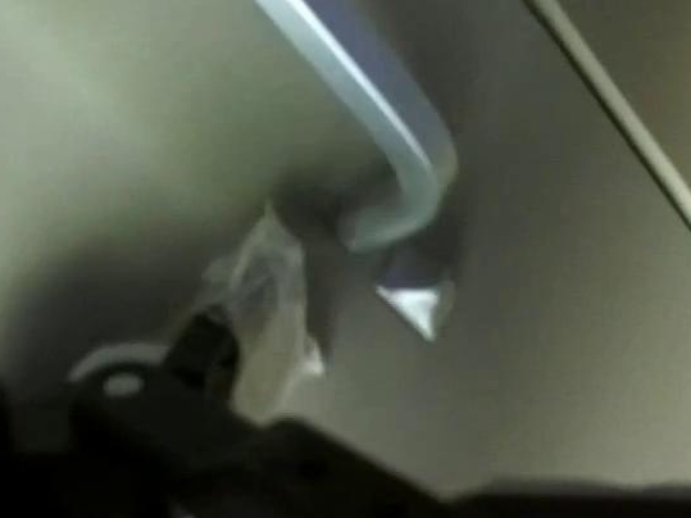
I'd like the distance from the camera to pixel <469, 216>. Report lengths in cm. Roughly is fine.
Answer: Around 21 centimeters.
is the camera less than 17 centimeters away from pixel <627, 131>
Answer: nope
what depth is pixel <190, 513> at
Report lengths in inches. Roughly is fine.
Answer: Somewhere near 4 inches.
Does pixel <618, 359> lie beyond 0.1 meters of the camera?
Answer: yep
